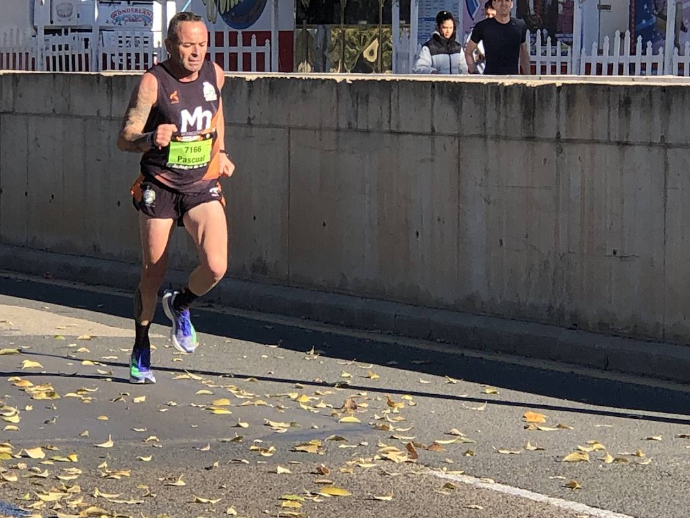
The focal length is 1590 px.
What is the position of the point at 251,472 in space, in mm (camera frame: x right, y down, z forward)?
(-401, 909, 6797)

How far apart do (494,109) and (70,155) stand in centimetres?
495

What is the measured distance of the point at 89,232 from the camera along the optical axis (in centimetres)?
1395

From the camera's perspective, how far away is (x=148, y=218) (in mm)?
8640

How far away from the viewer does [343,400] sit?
848 cm

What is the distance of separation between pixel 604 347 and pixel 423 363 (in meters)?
1.10

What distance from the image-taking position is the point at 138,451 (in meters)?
7.20

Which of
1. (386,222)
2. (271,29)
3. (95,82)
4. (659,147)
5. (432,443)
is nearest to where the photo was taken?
(432,443)

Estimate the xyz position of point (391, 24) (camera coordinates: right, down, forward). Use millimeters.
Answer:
(665, -3389, 22930)

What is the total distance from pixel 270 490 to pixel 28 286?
736 centimetres

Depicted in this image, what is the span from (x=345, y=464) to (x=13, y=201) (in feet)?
28.3

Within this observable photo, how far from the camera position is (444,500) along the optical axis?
250 inches

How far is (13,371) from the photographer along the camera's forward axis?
9221 mm

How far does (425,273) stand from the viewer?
1097 cm

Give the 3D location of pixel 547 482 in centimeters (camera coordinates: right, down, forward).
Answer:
(85, 93, 667)

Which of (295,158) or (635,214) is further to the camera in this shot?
(295,158)

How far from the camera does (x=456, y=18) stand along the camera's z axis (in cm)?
2014

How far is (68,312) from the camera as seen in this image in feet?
39.1

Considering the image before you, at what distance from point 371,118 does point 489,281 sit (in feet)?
5.17

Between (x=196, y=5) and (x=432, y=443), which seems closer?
(x=432, y=443)

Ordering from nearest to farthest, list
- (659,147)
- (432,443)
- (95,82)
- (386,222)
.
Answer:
(432,443)
(659,147)
(386,222)
(95,82)

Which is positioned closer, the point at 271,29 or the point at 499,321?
the point at 499,321

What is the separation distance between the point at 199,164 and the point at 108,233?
5.25m
